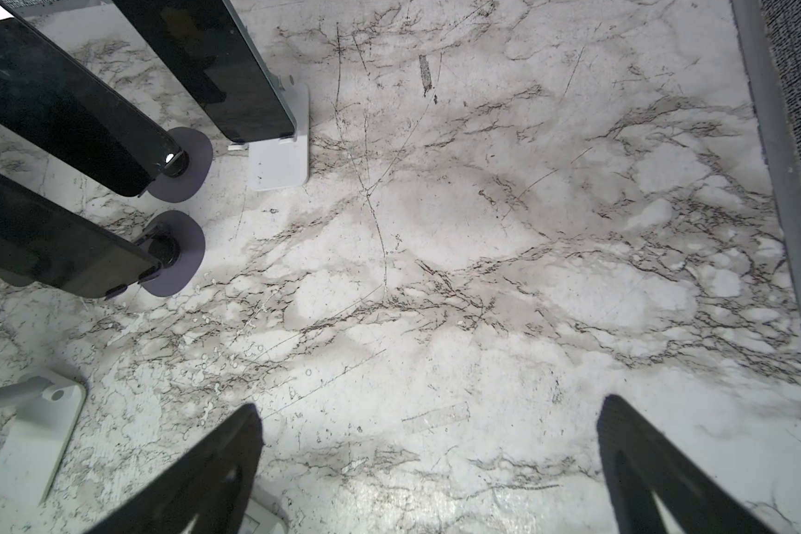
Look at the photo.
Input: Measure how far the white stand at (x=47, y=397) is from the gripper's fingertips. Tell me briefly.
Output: Estimated at 0.404 m.
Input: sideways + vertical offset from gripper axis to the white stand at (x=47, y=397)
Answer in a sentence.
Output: Move 0.341 m left and 0.163 m down.
